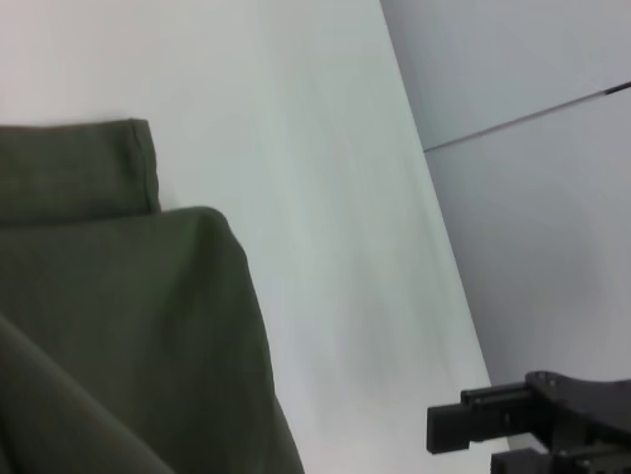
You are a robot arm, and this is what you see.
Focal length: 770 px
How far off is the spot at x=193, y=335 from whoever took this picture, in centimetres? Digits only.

27.9

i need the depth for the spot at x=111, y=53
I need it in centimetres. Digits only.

30.2

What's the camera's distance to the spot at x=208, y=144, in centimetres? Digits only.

35.0

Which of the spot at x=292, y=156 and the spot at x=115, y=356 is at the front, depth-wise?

spot at x=115, y=356

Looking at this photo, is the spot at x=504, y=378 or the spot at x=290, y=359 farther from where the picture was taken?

spot at x=504, y=378

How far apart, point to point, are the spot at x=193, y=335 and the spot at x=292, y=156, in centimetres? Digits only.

17.7

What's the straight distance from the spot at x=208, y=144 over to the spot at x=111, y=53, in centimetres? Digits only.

6.5

